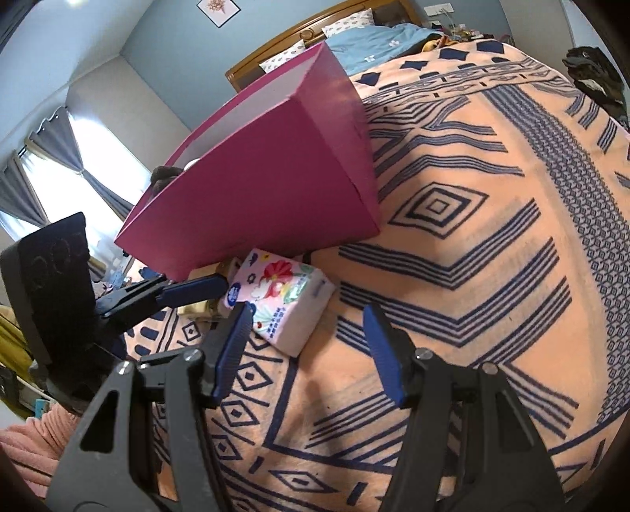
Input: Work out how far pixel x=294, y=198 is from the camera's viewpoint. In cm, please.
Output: 14.2 centimeters
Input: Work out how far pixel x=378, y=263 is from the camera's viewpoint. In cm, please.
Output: 14.7 centimeters
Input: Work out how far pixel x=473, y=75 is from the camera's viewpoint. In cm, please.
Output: 19.3 centimeters
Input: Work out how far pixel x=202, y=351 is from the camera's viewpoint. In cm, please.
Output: 7.5 centimeters
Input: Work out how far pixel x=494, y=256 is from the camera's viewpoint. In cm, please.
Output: 10.3 centimeters
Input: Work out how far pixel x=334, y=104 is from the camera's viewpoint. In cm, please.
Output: 14.3 centimeters
